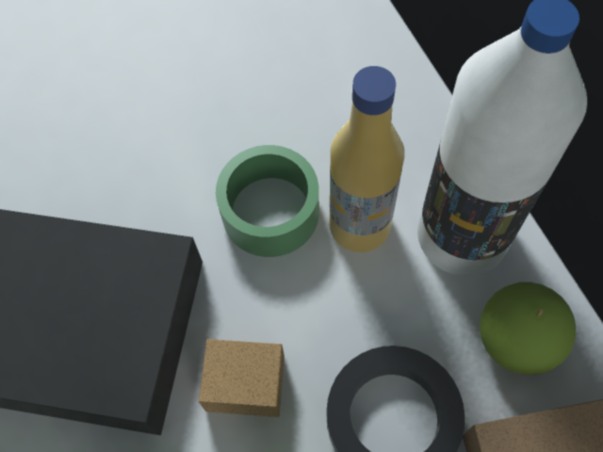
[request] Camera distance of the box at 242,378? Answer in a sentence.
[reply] The box at 242,378 sits about 62.0 centimetres away.
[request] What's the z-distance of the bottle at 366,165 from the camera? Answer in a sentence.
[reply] The camera is 57.2 centimetres from the bottle at 366,165.
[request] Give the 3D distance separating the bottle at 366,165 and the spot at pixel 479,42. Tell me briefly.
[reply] Close to 68.1 centimetres.
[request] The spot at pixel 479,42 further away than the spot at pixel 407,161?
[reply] Yes.
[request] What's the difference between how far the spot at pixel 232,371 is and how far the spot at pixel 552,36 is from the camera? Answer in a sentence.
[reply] It's 19.4 centimetres deeper.
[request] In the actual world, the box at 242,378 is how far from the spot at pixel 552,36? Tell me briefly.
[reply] Roughly 36.0 centimetres.
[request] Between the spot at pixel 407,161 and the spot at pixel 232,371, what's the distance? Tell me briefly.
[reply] About 28.1 centimetres, straight-line.
